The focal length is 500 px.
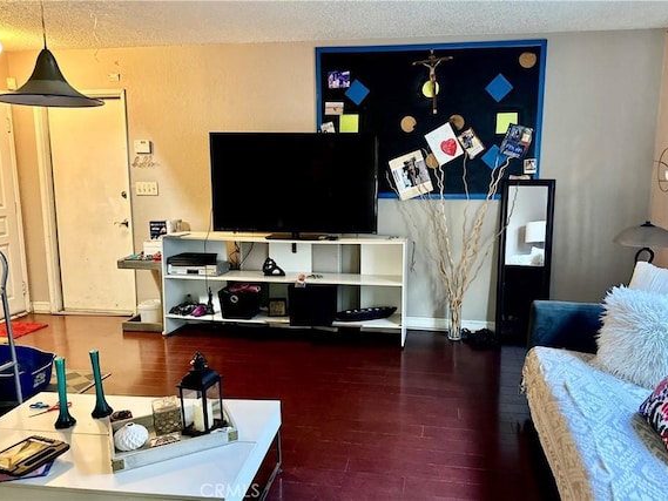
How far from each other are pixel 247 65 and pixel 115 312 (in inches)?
100

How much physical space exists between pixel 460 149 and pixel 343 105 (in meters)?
0.99

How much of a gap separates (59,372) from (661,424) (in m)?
2.18

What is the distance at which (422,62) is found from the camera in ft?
12.5

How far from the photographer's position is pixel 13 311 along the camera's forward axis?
462cm

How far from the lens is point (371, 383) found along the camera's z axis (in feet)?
10.2

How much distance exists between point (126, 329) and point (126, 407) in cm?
232

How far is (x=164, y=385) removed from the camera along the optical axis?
10.3 ft

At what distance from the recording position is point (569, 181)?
12.3 feet

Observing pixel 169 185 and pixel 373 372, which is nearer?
pixel 373 372

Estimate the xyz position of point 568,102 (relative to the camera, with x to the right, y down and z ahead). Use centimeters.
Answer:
(175, -110, 366)

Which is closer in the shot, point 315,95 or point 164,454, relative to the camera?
point 164,454

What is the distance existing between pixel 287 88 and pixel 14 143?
2.55 meters

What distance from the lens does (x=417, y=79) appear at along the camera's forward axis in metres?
3.83

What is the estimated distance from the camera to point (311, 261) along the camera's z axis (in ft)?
13.7

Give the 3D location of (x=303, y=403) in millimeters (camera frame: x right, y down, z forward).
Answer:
(-173, 871, 2849)

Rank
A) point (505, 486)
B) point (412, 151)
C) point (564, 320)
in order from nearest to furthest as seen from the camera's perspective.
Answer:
point (505, 486) < point (564, 320) < point (412, 151)

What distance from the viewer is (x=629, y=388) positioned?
81.2 inches

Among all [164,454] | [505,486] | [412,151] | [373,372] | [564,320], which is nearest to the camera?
[164,454]

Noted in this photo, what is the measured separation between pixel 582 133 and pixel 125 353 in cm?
377

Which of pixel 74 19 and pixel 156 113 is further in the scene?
pixel 156 113

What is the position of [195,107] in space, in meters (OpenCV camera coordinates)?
(-1.16, -1.20, 4.21)

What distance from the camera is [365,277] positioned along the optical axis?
3.94 metres
